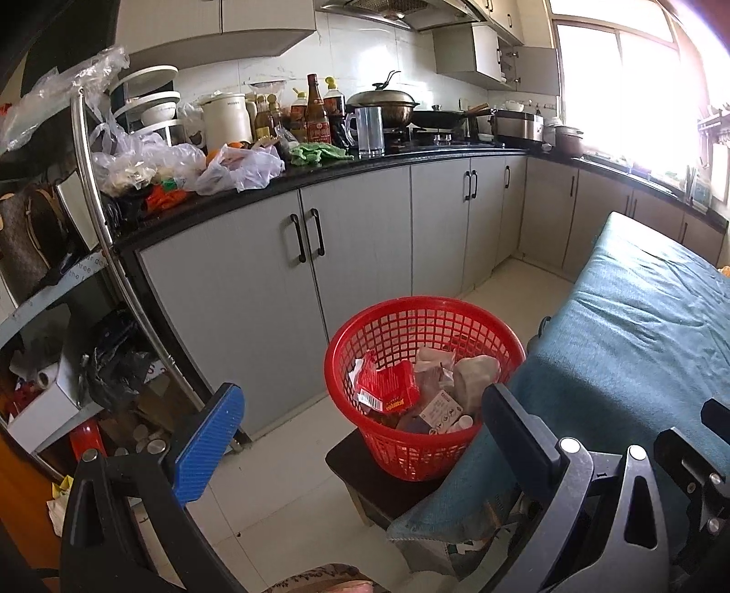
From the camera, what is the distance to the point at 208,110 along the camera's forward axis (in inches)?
22.58

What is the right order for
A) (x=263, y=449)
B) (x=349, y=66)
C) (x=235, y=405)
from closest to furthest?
(x=235, y=405) → (x=263, y=449) → (x=349, y=66)

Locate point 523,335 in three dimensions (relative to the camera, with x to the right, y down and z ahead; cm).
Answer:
(76.1, 15.3, 117.1)

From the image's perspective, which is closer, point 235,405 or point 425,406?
point 235,405

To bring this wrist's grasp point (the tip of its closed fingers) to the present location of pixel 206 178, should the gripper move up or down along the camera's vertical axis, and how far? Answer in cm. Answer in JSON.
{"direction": "up", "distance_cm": 29.3}

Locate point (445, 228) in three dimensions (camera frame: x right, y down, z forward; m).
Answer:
(0.331, -0.299, 1.065)

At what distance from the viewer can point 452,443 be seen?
0.631 ft

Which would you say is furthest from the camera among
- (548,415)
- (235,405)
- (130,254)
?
(130,254)

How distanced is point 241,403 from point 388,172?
2.604 feet

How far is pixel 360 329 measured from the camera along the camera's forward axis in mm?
337

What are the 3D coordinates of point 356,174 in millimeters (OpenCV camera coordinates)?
(-17, -344, 695)

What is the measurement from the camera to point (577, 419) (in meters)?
0.144

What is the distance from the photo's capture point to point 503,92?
158.7cm

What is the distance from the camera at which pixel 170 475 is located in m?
0.053

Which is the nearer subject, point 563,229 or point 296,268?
point 296,268

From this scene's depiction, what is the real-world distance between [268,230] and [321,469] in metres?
0.717

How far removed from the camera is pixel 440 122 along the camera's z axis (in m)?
1.130

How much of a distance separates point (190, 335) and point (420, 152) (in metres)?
0.851

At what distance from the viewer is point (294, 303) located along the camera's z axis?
2.433 feet

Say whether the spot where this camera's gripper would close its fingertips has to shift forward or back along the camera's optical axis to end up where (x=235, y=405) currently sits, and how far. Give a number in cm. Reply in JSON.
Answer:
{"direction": "back", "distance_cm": 3.2}

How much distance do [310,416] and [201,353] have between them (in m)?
0.484

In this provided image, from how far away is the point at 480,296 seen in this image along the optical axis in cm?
144.2

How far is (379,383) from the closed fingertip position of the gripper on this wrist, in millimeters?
213

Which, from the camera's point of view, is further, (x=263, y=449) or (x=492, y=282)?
(x=492, y=282)

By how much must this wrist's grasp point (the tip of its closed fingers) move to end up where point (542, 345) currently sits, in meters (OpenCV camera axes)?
(0.136, -0.002, 0.050)

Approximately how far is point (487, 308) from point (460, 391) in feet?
3.904

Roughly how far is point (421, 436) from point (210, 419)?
0.553 feet
